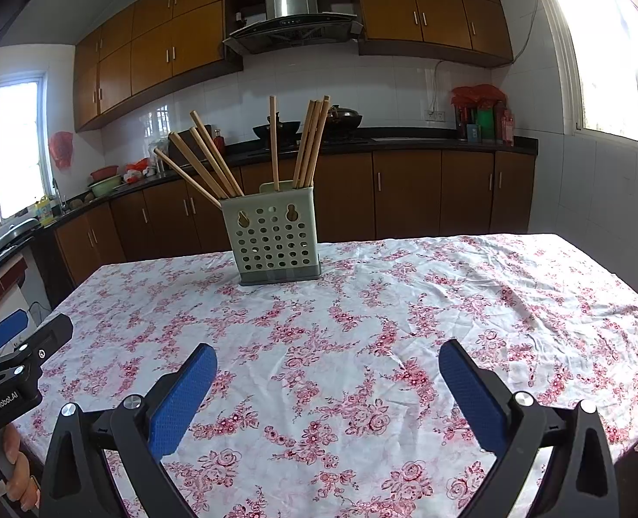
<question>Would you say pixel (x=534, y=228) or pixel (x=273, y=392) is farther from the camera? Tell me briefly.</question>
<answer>Pixel (x=534, y=228) is further away.</answer>
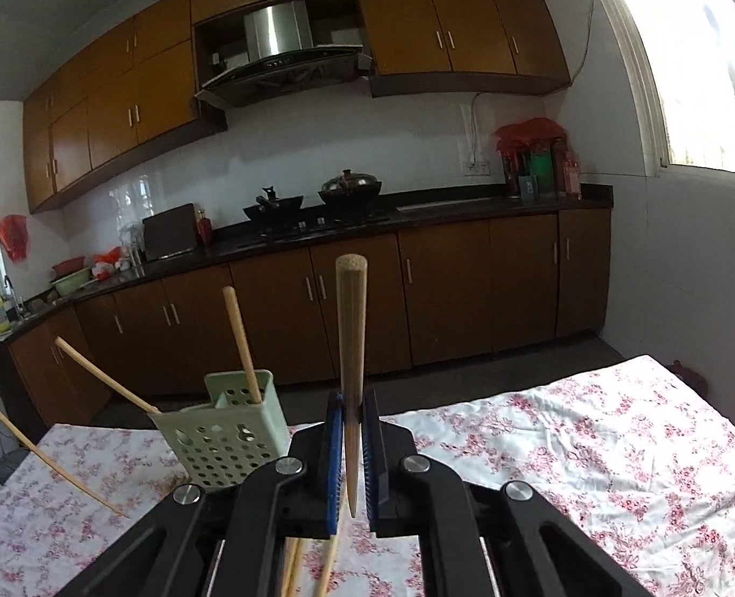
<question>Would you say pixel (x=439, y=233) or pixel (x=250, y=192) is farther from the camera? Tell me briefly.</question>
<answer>Pixel (x=250, y=192) is further away.</answer>
